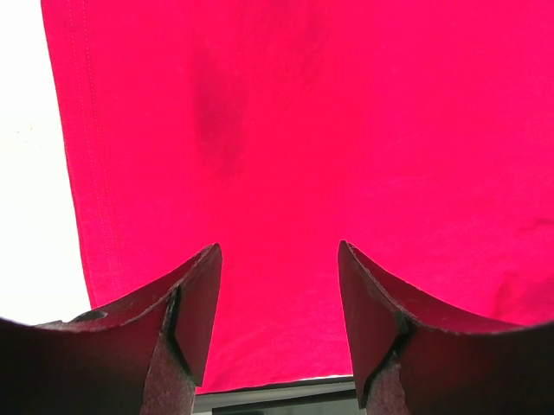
> What's the range from the camera to the point at [445, 157]? I need it in centimeters.
roughly 26 cm
> What's the range from the camera to the point at [293, 65]? I need it in centimeters.
roughly 22 cm
> What's the range from the camera to the point at [505, 275]? I need it in centimeters.
roughly 32 cm
> What's the range from the camera to the point at [182, 101]? I need it in centimeters.
roughly 21 cm
> What's the range from the camera to the point at [458, 216]? I need it in centimeters.
roughly 29 cm
> What's the range from the camera to the point at [143, 58]? I need it in centimeters.
roughly 20 cm
> How far back from the lens is the point at [167, 354]? I need it in centimeters.
roughly 8 cm
